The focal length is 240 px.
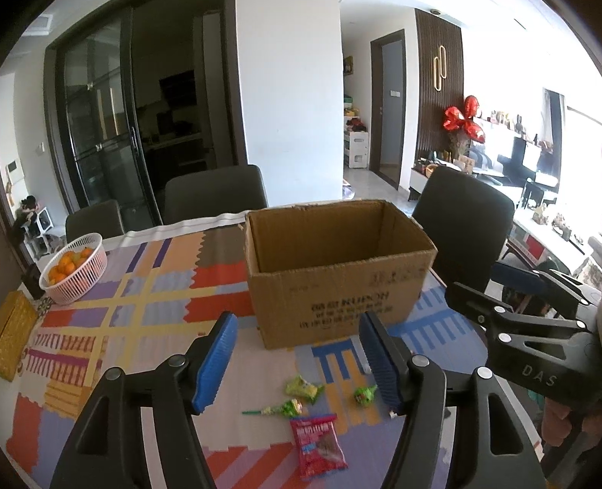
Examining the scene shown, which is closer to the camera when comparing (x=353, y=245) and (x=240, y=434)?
(x=240, y=434)

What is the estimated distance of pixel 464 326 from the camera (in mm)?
320

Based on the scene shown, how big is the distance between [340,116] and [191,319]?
1.364 meters

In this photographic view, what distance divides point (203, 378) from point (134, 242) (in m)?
0.722

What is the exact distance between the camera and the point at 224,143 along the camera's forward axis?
1.394 m

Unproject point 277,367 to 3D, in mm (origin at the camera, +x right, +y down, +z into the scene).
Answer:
(-32, 171, 296)

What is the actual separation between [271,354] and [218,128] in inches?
57.93

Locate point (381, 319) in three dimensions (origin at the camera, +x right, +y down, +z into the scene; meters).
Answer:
(0.120, 0.109, 0.321)

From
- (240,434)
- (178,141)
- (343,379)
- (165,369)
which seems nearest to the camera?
(165,369)

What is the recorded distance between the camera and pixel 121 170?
127.9 cm

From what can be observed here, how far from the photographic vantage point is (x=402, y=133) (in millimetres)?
2391

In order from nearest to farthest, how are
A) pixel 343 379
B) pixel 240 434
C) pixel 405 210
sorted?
pixel 240 434 < pixel 343 379 < pixel 405 210

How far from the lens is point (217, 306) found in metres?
0.394

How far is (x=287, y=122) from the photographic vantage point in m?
1.253

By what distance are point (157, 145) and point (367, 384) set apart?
3.688 m

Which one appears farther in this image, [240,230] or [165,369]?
[240,230]

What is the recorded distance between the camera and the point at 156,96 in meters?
2.455

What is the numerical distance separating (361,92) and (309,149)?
8.879 ft

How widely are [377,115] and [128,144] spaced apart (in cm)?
322.2

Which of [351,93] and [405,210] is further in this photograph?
[351,93]

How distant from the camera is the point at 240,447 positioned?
0.644 ft

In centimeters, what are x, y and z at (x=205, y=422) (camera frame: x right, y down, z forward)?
(-12.3, 22.8, 21.9)

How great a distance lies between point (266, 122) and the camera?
1228 millimetres
